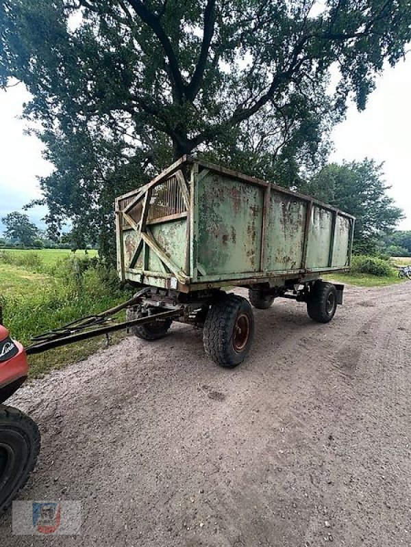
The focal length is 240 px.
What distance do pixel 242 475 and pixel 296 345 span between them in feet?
9.75

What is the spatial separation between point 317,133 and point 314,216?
28.1 ft

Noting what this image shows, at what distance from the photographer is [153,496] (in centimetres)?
179

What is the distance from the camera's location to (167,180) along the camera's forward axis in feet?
10.9

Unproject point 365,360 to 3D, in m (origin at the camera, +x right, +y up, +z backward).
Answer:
(2.64, -1.44, -4.04)

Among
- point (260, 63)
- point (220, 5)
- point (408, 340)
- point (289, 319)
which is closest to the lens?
point (408, 340)

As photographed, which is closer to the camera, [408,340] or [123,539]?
[123,539]

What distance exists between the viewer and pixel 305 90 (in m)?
10.3

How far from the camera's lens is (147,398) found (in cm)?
292

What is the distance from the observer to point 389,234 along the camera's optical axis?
2881 centimetres

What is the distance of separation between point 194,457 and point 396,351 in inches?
167

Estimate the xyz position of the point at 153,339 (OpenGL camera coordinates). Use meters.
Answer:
(-0.98, -1.23, -4.55)

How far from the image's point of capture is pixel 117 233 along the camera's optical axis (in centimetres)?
421

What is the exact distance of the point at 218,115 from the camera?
939cm

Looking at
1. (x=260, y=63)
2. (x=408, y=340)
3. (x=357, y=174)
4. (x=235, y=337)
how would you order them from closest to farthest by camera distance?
(x=235, y=337)
(x=408, y=340)
(x=260, y=63)
(x=357, y=174)

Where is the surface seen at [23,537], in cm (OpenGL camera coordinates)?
(-114, -165, -153)

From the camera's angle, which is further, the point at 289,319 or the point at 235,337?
the point at 289,319

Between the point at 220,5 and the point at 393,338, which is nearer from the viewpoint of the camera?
the point at 393,338

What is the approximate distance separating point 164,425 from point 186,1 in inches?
406

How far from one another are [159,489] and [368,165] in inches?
1354

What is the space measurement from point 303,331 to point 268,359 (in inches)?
69.4

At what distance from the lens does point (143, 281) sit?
3768 millimetres

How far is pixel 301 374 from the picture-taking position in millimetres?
3545
